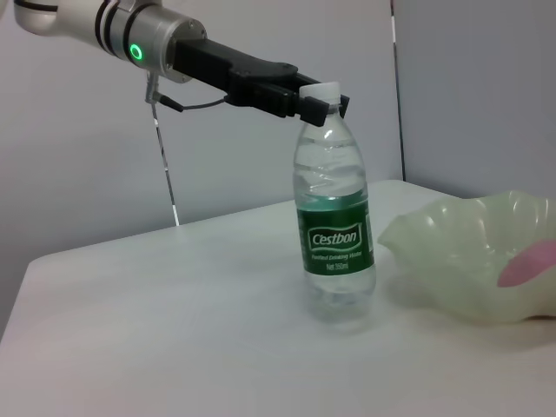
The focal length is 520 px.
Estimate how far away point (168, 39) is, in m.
0.432
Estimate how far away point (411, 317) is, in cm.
45.1
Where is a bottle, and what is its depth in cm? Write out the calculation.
Position in the image: (328, 174)
Edges: (319, 84), (345, 318)
Apparent span = sqrt((345 - 319)^2 + (318 - 84)^2) = 235 px
Real span: about 19.9 cm
Distance = focal length * real span / apparent span = 520 * 19.9 / 235 = 44.0 cm
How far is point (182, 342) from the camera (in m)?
0.465
